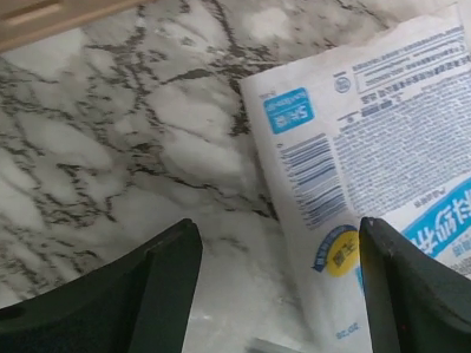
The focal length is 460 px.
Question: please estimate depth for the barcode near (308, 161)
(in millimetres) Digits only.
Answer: 162

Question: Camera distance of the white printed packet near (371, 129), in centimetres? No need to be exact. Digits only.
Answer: 17

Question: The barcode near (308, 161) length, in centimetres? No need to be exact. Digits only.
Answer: 3

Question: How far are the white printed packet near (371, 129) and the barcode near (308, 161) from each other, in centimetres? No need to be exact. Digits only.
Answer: 3

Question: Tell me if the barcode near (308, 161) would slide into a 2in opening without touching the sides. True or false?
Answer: True.

